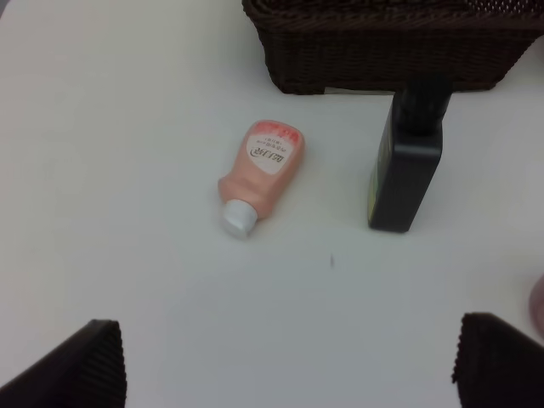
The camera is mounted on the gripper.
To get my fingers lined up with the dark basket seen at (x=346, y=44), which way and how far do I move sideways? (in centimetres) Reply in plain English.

The left/right displacement of the dark basket seen at (x=346, y=44) relative to the tool tip is 6.2 cm right.

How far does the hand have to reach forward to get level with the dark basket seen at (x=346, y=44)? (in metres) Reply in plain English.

Along the tool axis, the dark basket seen at (x=346, y=44) sits beyond the tool tip by 0.386 m.

